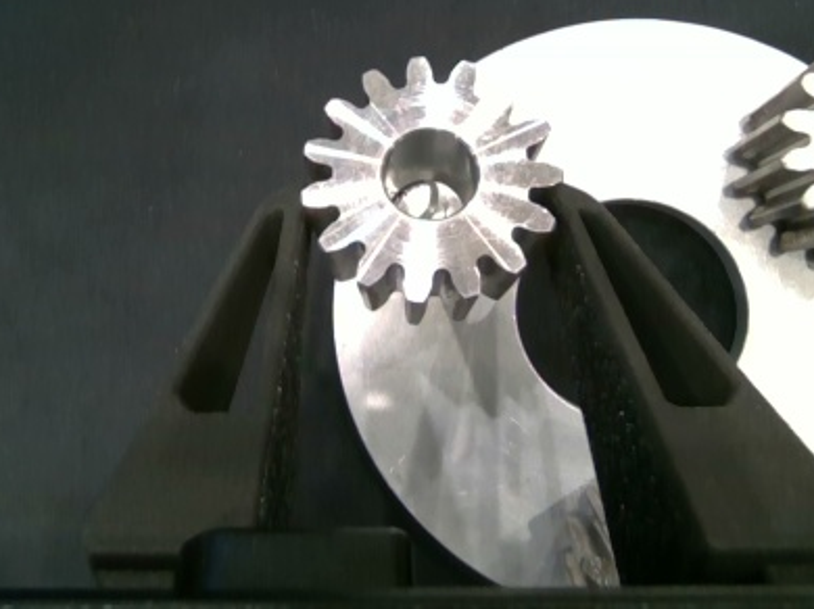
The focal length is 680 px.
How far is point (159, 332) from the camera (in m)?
0.183
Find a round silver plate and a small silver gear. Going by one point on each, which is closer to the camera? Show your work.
Round silver plate: at (641, 86), depth ≈ 16.2 cm
Small silver gear: at (439, 172), depth ≈ 11.5 cm
Compare the depths: 11.5 < 16.2
Closer to the camera: small silver gear
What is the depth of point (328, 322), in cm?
17.4
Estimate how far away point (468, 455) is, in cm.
15.7
